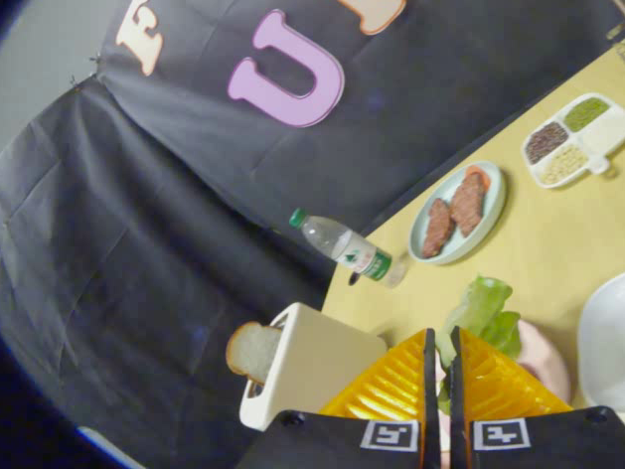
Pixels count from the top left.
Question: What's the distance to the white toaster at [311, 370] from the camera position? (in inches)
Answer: The white toaster at [311, 370] is at a depth of 14.5 inches.

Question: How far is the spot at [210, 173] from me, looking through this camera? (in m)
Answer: Along the camera's viewing axis, the spot at [210, 173] is 1.049 metres out.

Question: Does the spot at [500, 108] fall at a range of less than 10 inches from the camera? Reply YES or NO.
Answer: NO

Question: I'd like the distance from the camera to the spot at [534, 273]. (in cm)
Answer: From the viewpoint of this photo, the spot at [534, 273] is 29.1 centimetres away.

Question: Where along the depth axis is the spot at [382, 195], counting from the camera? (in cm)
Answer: The spot at [382, 195] sits 90.0 centimetres from the camera.

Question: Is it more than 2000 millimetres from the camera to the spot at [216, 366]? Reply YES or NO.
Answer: NO

